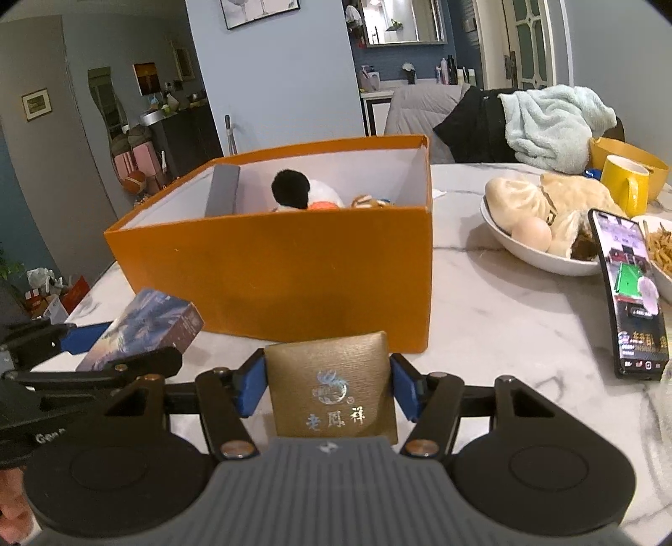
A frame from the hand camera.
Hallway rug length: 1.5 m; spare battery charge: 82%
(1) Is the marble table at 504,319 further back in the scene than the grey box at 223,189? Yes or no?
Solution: no
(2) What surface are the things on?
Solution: They are on a white marble-look tabletop with grey veins.
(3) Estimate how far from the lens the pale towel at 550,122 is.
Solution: about 47.2 cm
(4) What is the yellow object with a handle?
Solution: a mug
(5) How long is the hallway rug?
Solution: 1.5 m
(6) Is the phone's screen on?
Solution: Yes, the phone's screen is lit up.
